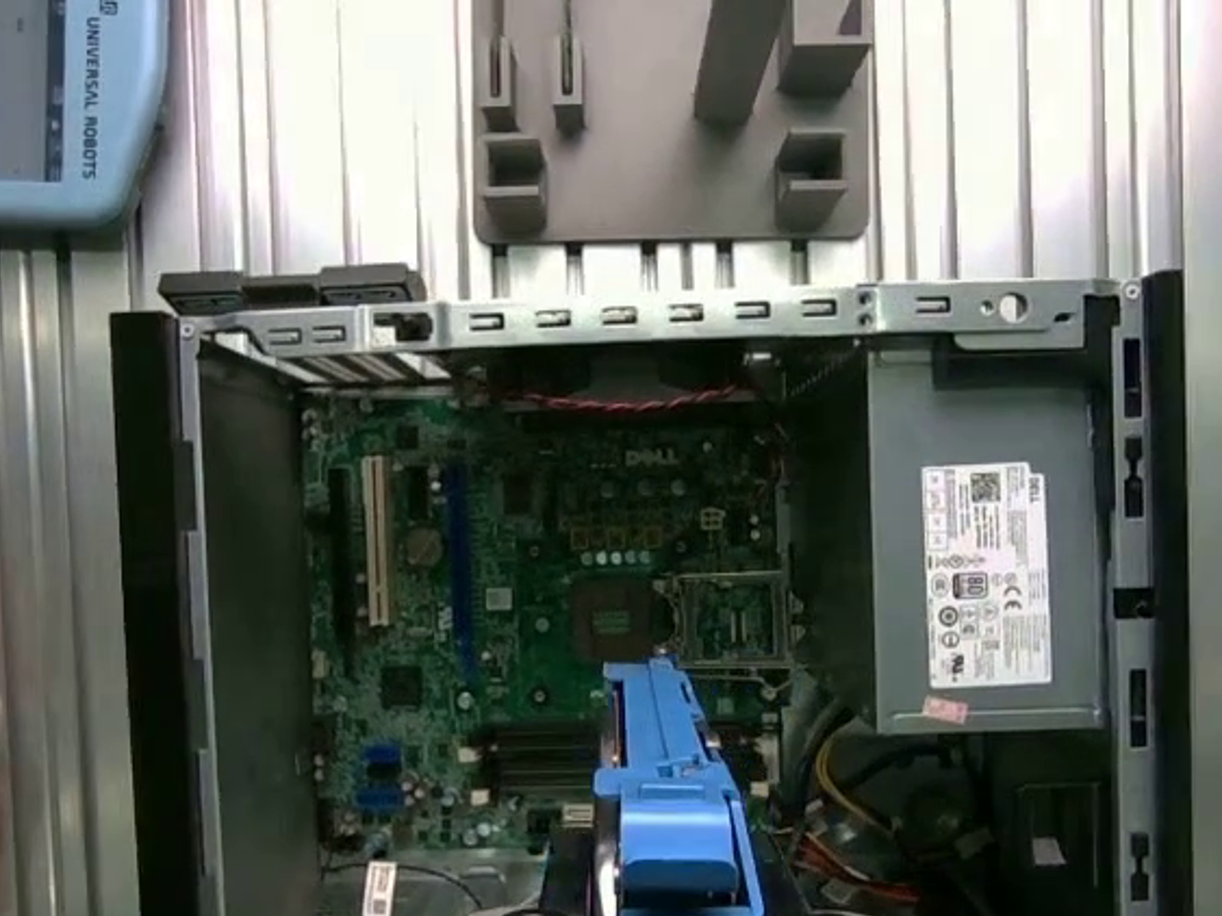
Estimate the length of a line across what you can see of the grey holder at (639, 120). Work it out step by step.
Actual span ≈ 20.4 cm
Edges: (478, 122), (869, 122)
Apparent span = 869 − 478 = 391 px
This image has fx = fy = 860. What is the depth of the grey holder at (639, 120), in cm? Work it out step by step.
Distance = focal length × actual span ÷ apparent span = 860 × 20.4 ÷ 391 = 44.9 cm
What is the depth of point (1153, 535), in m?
0.286
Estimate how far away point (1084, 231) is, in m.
0.452
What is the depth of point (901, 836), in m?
0.443
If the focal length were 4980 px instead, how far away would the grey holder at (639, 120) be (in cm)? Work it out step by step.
Distance = focal length × actual span ÷ apparent span = 4980 × 20.4 ÷ 391 = 259.8 cm
